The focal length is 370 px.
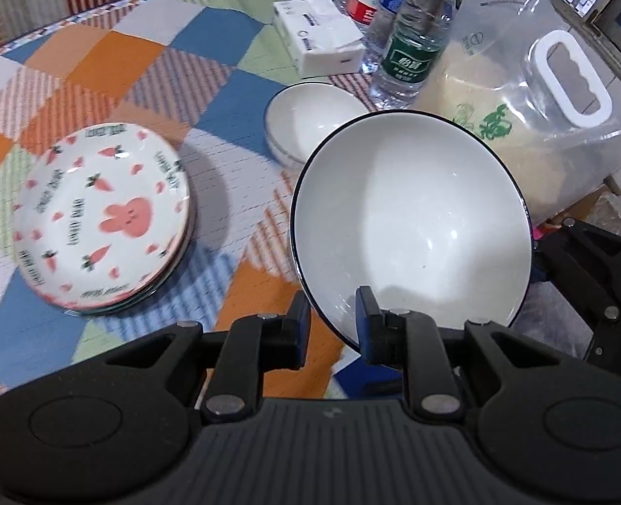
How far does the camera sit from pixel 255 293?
0.353 m

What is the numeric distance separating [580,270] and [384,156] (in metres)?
0.116

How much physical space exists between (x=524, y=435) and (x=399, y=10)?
1.401 ft

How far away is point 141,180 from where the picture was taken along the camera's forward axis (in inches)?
13.75

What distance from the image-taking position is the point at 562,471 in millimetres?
39

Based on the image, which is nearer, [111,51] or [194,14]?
[111,51]

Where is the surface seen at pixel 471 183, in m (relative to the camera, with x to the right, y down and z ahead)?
(0.081, -0.034, 0.171)

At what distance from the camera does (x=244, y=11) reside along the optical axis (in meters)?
0.504

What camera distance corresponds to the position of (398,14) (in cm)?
34.5

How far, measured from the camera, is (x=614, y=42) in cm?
45.7

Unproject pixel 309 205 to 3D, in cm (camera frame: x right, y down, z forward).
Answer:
(0.0, -2.0, 15.7)

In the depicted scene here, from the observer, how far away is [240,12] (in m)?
0.502

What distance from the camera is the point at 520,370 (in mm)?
66

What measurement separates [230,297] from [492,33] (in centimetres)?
36.2

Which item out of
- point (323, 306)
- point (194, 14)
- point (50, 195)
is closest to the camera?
point (323, 306)

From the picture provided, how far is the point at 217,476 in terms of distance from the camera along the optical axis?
46 millimetres

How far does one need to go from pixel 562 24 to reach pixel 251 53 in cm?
40.9

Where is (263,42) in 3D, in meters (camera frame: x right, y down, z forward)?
(-0.074, -0.311, 0.482)

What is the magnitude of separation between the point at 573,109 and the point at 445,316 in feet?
0.821

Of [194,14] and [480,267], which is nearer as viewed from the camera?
[480,267]

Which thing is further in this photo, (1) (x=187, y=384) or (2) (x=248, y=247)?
(2) (x=248, y=247)

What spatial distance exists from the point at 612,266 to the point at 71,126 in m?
0.550

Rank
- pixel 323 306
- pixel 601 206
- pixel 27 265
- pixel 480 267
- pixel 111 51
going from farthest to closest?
pixel 601 206 → pixel 111 51 → pixel 27 265 → pixel 480 267 → pixel 323 306
